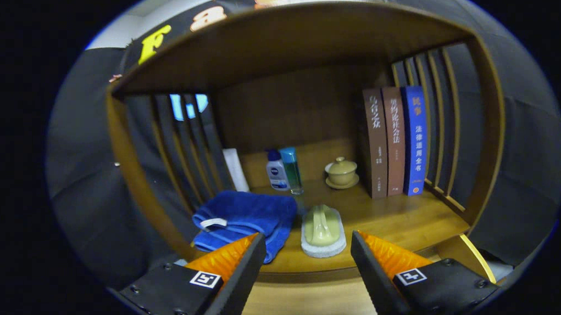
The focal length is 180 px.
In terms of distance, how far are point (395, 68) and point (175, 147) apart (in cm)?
58.1

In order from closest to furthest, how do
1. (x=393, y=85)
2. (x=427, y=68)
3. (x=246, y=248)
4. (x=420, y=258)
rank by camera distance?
(x=420, y=258) → (x=246, y=248) → (x=427, y=68) → (x=393, y=85)

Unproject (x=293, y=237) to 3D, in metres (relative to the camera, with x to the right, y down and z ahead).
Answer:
(0.020, 0.170, 0.301)

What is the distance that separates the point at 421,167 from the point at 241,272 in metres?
0.375

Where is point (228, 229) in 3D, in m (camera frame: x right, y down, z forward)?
(-0.099, 0.145, 0.291)

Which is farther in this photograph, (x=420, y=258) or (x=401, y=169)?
(x=401, y=169)

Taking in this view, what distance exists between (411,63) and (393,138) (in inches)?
8.80

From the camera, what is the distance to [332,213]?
0.976 feet

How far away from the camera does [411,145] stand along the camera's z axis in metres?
0.276

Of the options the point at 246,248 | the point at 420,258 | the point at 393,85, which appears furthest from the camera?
the point at 393,85

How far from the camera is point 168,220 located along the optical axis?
257 millimetres

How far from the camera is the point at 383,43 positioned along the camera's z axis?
0.222 metres

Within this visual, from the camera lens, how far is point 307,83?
44.1cm

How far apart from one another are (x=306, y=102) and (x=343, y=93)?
104mm

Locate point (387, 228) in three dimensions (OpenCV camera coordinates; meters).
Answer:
(0.183, 0.143, 0.252)

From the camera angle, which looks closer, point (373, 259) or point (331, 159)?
point (373, 259)

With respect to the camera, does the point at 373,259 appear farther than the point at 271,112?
No

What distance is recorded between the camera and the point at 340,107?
0.447m

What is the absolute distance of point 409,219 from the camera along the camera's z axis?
0.248 metres

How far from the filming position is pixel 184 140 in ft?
1.190

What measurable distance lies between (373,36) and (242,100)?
385 millimetres

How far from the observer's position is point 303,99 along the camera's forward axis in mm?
457

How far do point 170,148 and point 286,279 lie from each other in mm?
339
